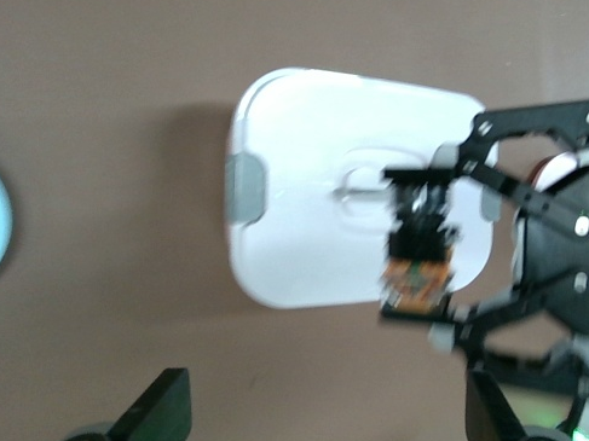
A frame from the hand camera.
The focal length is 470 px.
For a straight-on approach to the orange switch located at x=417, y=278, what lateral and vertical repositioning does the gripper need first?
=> Right: 42 millimetres, then up: 24 millimetres.
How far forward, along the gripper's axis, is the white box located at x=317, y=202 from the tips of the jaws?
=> 316 millimetres.
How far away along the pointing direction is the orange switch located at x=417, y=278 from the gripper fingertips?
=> 82 millimetres.
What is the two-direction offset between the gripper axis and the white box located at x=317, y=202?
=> Left: 30 millimetres, then up: 52 millimetres.
